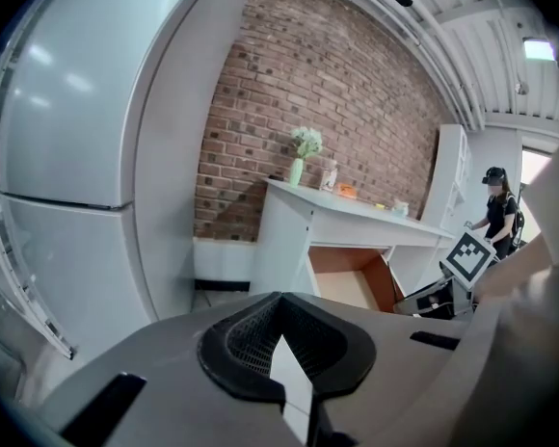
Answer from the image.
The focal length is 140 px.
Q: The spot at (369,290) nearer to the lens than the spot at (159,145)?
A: No.
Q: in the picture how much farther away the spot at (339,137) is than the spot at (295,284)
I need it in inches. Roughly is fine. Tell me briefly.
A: About 18 in further away.
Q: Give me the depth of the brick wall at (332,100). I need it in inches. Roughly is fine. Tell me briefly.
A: 27 in from the camera.
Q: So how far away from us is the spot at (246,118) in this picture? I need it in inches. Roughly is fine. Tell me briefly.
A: 24 in, roughly.
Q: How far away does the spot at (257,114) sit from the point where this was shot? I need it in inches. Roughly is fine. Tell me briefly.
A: Roughly 25 in from the viewpoint.
